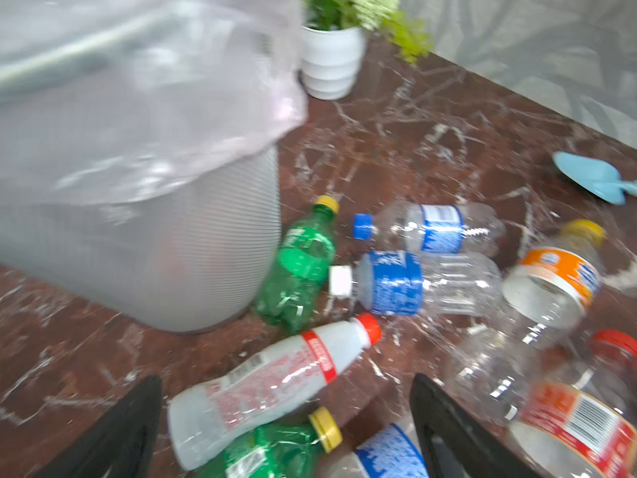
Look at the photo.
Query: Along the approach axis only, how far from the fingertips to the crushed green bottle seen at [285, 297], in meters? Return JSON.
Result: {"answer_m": 0.150}
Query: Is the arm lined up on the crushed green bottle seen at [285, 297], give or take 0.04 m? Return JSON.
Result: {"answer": false}
